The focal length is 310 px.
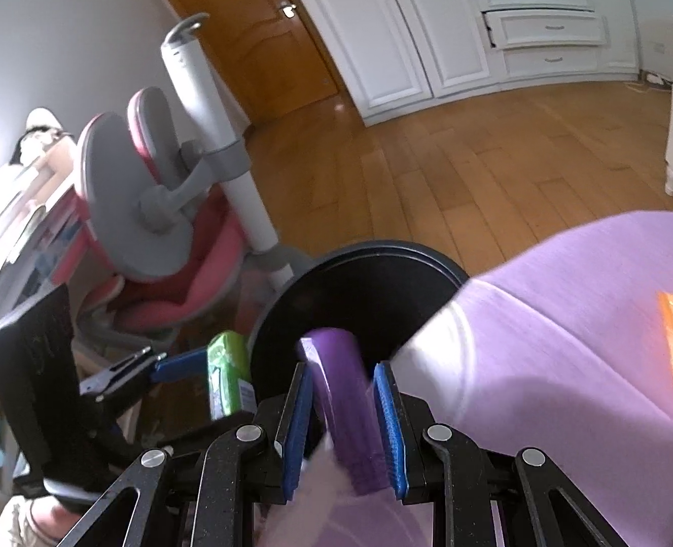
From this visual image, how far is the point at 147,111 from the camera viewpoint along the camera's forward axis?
541 millimetres

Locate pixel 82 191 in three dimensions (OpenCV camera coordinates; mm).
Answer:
(-447, -158, 407)

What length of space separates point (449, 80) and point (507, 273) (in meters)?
1.78

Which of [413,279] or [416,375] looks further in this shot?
[413,279]

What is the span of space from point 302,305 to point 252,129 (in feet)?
9.64

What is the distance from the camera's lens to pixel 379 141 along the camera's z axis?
153.3cm

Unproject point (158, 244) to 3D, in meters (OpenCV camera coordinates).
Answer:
(-0.381, -0.069, 0.597)

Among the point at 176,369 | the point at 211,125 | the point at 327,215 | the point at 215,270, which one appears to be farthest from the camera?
the point at 327,215

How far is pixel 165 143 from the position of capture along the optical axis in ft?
2.08

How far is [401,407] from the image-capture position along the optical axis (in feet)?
0.28

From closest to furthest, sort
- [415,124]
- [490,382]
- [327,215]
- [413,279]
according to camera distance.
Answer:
[490,382], [413,279], [327,215], [415,124]

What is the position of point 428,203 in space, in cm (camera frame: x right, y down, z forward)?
(32.6, -25.2, 107.0)

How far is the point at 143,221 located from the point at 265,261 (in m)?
0.33

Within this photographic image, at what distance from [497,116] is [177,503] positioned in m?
1.72

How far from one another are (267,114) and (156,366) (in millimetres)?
3037

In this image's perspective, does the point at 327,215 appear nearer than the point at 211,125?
No

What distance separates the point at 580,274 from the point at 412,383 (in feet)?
0.40

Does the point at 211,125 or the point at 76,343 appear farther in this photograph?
the point at 211,125

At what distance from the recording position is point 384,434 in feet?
0.27

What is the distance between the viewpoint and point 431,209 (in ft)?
3.42

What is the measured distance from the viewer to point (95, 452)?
0.11 m

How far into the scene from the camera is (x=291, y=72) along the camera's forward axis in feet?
7.89

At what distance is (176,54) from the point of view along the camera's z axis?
405mm
